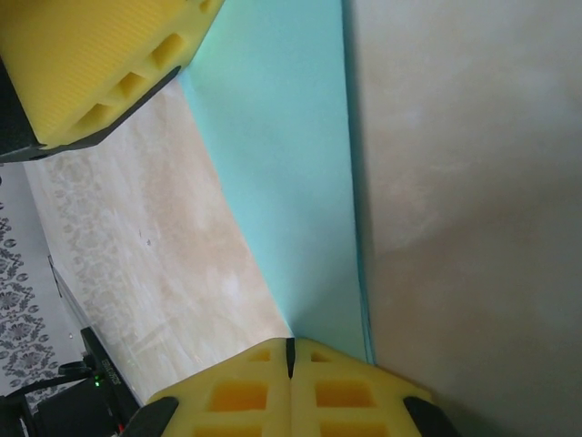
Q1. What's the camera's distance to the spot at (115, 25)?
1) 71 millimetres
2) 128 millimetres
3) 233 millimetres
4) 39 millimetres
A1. 1)

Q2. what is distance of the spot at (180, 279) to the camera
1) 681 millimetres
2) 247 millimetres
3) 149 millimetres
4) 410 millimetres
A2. 3)

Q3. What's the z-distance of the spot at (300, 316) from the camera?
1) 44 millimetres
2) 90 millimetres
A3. 2)

